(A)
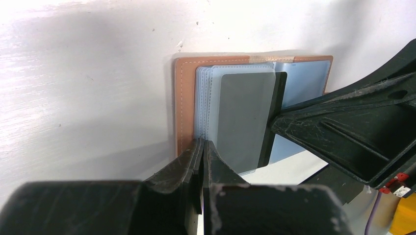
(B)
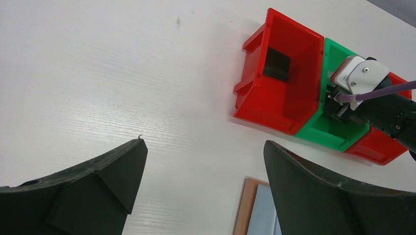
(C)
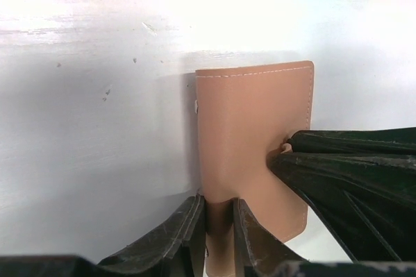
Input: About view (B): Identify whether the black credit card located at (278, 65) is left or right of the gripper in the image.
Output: Right.
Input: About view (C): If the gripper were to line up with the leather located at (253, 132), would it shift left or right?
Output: Right.
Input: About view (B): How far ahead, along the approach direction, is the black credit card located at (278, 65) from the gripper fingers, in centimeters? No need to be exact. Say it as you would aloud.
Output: Twenty-seven centimetres.
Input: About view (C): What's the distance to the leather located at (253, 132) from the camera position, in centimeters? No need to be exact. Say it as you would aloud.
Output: Fourteen centimetres.
